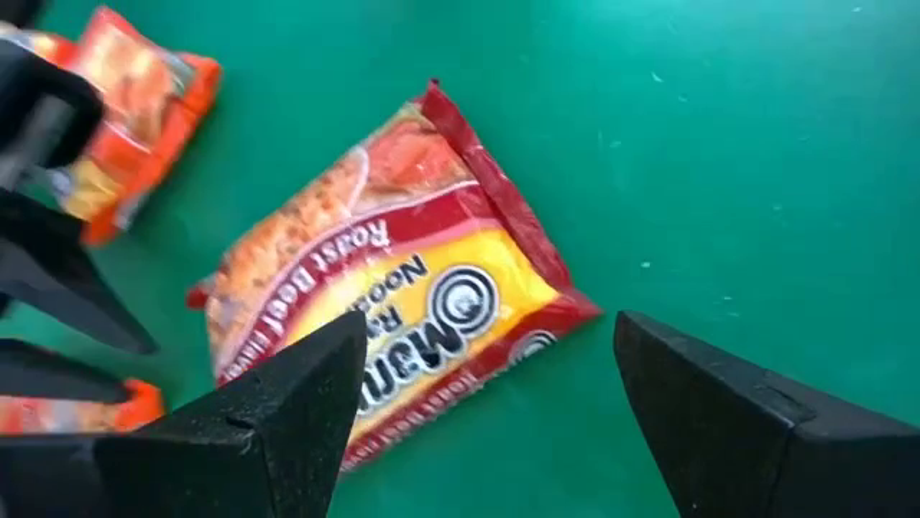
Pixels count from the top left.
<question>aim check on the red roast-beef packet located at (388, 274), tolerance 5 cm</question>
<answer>Yep.</answer>
